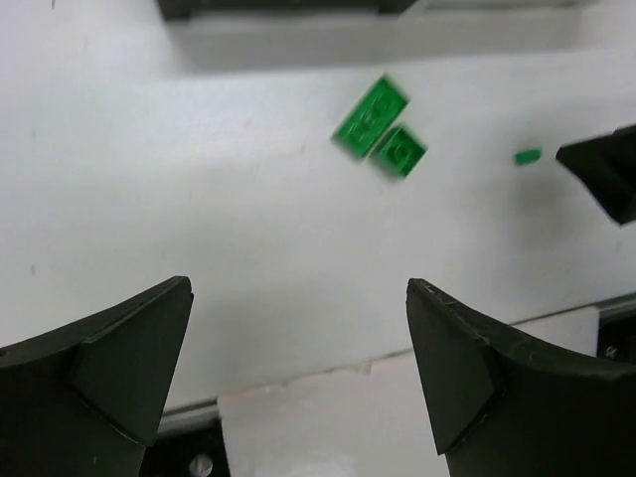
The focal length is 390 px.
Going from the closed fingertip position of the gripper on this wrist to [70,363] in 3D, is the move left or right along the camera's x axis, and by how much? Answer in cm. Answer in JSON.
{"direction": "left", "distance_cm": 4.3}

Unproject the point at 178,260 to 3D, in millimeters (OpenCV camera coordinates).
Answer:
(-107, 15, 314)

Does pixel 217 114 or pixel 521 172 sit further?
pixel 521 172

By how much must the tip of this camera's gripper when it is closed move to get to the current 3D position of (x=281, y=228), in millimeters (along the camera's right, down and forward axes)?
(-19, -29, 180)

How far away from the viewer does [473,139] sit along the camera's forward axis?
1.175ft

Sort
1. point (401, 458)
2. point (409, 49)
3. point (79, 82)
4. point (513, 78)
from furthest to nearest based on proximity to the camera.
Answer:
1. point (401, 458)
2. point (513, 78)
3. point (409, 49)
4. point (79, 82)

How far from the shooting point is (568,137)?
0.383 m

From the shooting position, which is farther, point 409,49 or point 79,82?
point 409,49

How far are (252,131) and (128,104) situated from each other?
9.3 cm

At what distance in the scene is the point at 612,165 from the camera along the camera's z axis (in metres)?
0.262

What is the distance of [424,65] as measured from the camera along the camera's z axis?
335 millimetres

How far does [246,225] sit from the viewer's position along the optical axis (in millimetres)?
322

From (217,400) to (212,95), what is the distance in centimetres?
25.5

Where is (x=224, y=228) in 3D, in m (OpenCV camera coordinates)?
(-0.070, -0.012, 0.318)

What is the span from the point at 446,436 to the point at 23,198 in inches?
12.35

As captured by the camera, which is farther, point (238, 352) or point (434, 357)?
point (238, 352)

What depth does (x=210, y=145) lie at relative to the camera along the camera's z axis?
30.5 centimetres

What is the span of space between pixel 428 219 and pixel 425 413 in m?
0.198

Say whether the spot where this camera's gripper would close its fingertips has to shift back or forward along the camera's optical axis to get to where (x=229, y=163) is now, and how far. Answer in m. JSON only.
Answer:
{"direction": "forward", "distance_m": 0.161}

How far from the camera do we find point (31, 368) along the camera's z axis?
0.067m

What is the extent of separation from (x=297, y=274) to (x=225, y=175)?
0.340 feet

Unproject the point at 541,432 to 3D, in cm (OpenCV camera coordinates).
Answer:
(3.7, 3.1, 6.2)

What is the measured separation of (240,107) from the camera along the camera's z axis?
30.5cm

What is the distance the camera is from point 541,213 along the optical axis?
1.280ft

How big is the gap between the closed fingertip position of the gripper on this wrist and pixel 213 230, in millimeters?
184

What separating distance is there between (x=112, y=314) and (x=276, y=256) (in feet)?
0.757

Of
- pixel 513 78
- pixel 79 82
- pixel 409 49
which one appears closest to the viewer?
pixel 79 82
